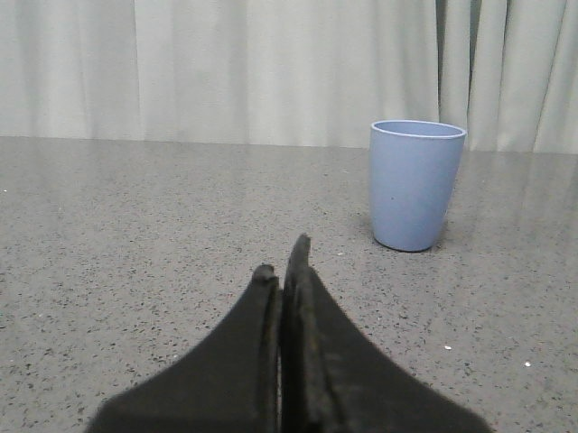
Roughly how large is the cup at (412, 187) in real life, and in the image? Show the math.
Actual size ~ 12.2 cm
Edge pixels: (407, 251), (419, 121)
Size in pixels = sqrt((419 - 407)**2 + (251 - 121)**2) = 131 px
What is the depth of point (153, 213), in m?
0.459
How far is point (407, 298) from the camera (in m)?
0.320
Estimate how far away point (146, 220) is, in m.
0.440
